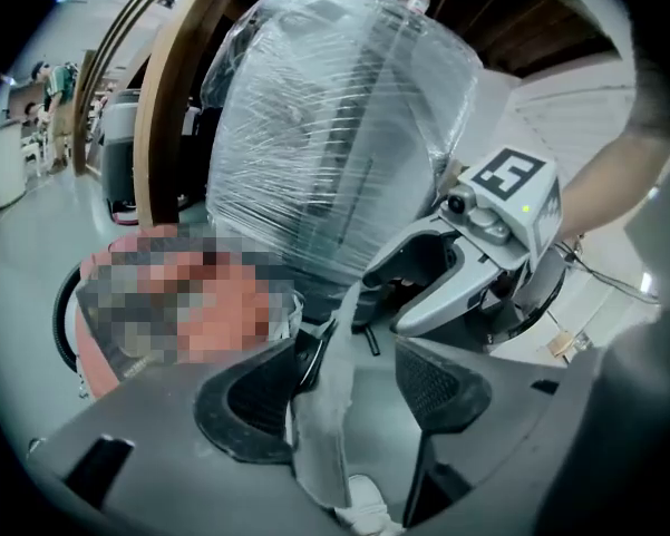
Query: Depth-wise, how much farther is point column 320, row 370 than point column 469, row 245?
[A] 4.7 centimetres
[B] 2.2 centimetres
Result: A
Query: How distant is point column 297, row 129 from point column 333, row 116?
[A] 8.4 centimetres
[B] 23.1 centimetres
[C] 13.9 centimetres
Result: A
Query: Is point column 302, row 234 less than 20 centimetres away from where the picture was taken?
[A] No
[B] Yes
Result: A
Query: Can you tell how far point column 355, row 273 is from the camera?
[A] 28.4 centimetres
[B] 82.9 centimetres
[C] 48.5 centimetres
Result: C
